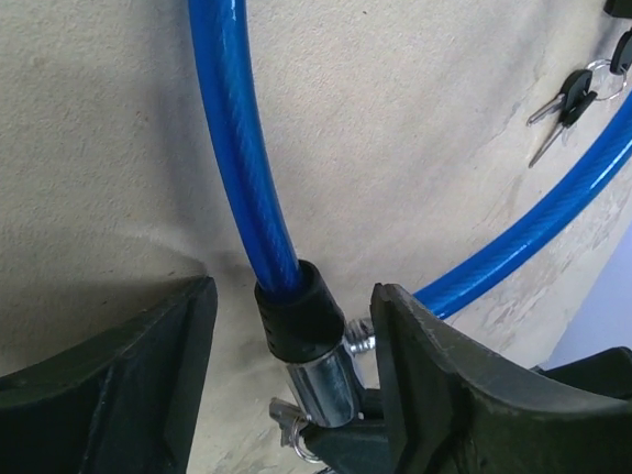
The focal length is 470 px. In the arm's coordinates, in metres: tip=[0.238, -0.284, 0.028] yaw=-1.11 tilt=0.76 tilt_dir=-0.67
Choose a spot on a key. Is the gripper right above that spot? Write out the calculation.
Key: pixel (576, 84)
Where the gripper would land: (291, 291)
Gap right in the picture ≈ 0.210 m
Gap up in the picture ≈ 0.027 m
Picture right, in the arm's axes = (cos(yaw), sin(yaw)) = (cos(-1.11), sin(-1.11)) = (0.445, -0.896)
Picture up, in the arm's axes = (-sin(yaw), cos(yaw)) = (0.896, 0.445)
Move = gap right × picture right + gap up × picture up = 0.210 × (0.445, -0.896) + 0.027 × (0.896, 0.445) = (0.118, -0.176) m
Target = tip + move = (0.238, -0.284) + (0.118, -0.176) = (0.356, -0.460) m
Length of the move = √(0.118² + (-0.176)²) = 0.212 m
Lined up (within 0.02 m)? 0.212 ≥ 0.02, so no
